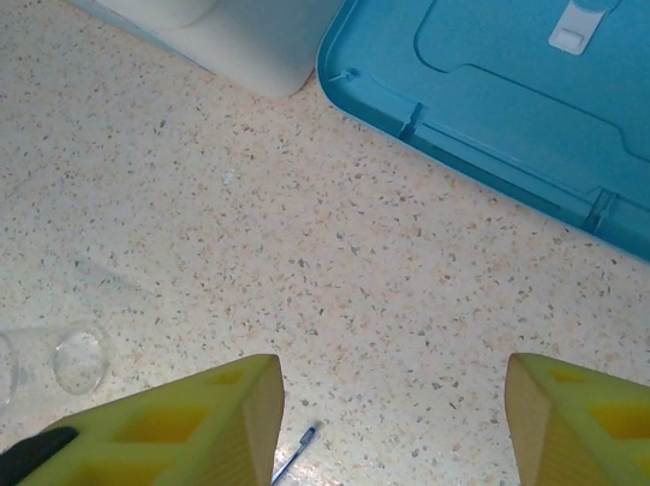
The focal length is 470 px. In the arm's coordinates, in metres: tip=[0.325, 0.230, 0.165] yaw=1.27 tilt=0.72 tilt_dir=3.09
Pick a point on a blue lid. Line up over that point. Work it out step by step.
Blue lid: pixel (577, 90)
Spot straight below the gripper: (457, 339)
Error right in the image ≈ 0.068 m
Error up in the image ≈ 0.124 m
Image right, in the arm's axes = (cos(yaw), sin(yaw)) = (cos(1.27), sin(1.27)) = (0.296, 0.955)
Image up, in the arm's axes = (-sin(yaw), cos(yaw)) = (-0.955, 0.296)
Move = error right × image right + error up × image up = 0.068 × (0.296, 0.955) + 0.124 × (-0.955, 0.296) = (-0.098, 0.102) m
New position = tip + move = (0.325, 0.230) + (-0.098, 0.102) = (0.227, 0.332) m
Distance to move = √((-0.098)² + 0.102²) = 0.141 m
Already lined up (within 0.02 m)? 0.141 ≥ 0.02, so no
